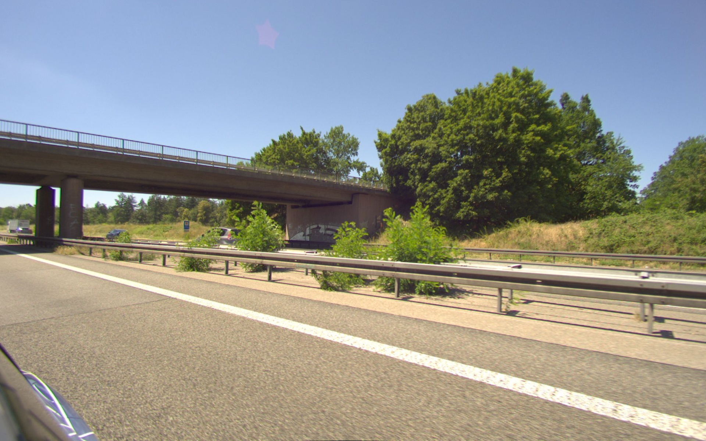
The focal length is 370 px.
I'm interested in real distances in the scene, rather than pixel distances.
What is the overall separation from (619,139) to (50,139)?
4719 cm

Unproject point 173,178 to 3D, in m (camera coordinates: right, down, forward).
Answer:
(-13.41, -3.07, 28.24)

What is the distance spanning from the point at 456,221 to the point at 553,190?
8824 millimetres

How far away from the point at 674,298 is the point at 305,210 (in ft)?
140

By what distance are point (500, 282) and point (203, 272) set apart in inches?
365

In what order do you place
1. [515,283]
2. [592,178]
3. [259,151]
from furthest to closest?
[259,151] > [592,178] > [515,283]

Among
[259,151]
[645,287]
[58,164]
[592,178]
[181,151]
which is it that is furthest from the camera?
[259,151]

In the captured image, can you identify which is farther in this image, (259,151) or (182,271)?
(259,151)

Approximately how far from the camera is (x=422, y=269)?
6785 mm

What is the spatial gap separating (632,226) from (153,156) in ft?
109

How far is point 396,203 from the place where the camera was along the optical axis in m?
45.8

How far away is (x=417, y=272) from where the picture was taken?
22.3ft

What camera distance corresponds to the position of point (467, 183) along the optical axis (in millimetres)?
31618

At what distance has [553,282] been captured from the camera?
17.7 feet

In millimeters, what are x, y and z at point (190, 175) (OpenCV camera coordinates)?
(-12362, -3371, 28918)

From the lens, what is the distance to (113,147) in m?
24.0

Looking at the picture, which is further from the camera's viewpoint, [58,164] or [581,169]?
[581,169]

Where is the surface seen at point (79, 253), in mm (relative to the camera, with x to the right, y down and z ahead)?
(-14046, 1763, 19244)

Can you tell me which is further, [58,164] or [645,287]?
[58,164]

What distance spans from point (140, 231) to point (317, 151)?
144 ft

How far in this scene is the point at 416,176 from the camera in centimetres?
3588

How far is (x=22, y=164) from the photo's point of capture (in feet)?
72.9

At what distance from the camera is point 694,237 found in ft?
69.2
